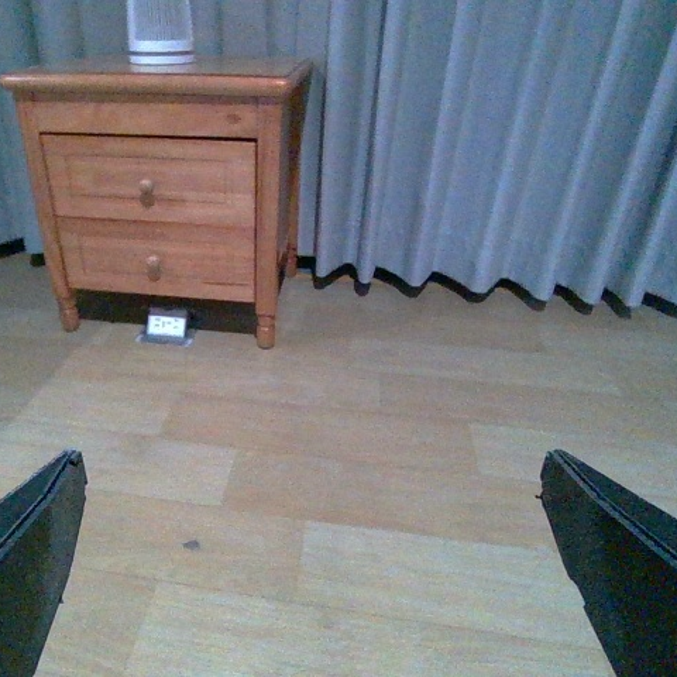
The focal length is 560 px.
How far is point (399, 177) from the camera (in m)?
1.140
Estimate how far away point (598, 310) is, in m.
1.250
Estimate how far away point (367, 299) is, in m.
1.306
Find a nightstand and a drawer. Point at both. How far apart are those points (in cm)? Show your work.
Nightstand: pixel (165, 165), depth ≈ 92.0 cm
Drawer: pixel (105, 177), depth ≈ 94.5 cm
Gap in the image plane ≈ 10.7 cm
Depth gap = 94.5 − 92.0 = 2.5 cm
Total distance = √(gap in the image plane² + depth gap²) = √(10.7² + 2.5²) = 11.0 cm
